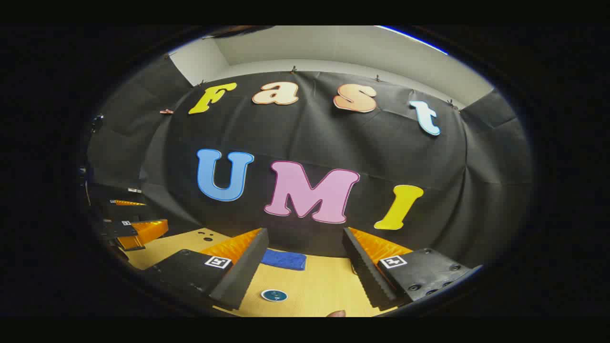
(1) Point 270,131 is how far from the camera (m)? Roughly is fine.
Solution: 0.58 m
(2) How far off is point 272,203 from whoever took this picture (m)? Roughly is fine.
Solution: 0.62 m
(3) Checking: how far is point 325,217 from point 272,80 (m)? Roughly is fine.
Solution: 0.85 m
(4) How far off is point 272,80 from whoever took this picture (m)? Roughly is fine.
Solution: 0.56 m
